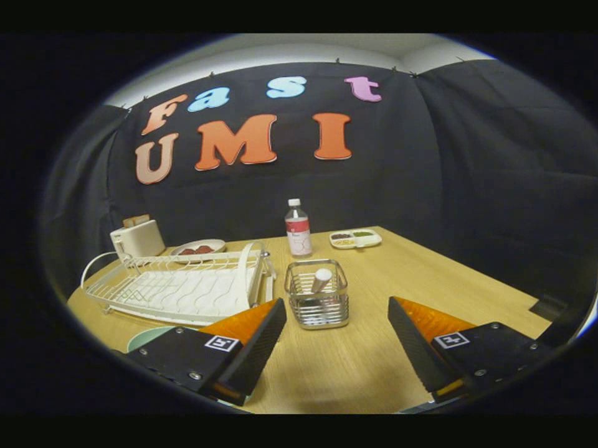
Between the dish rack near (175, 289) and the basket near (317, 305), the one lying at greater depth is the dish rack.
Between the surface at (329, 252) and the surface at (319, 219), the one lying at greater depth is the surface at (319, 219).
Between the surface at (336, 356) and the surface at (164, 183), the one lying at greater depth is the surface at (164, 183).
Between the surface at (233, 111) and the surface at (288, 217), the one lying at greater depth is the surface at (233, 111).
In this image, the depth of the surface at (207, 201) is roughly 79 centimetres.
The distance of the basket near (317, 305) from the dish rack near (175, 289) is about 34 centimetres.
